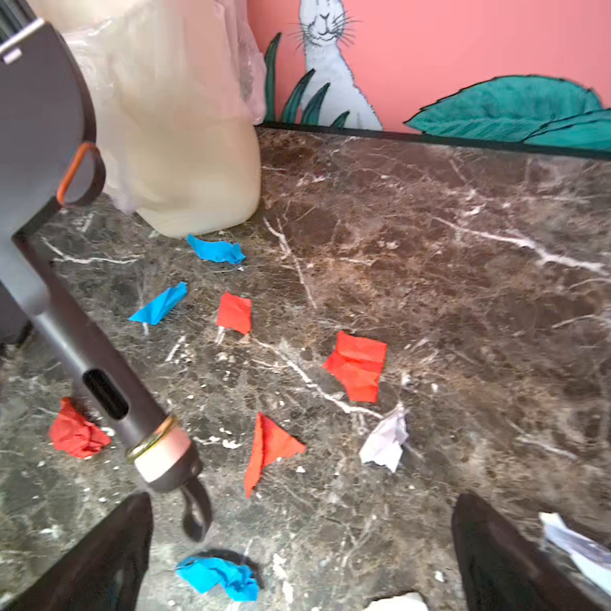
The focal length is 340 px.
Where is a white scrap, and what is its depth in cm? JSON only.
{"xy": [383, 444], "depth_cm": 32.9}
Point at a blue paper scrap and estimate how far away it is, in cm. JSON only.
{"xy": [206, 571], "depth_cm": 33.8}
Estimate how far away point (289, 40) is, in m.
0.495
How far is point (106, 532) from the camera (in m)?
0.075
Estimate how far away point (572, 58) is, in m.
0.390
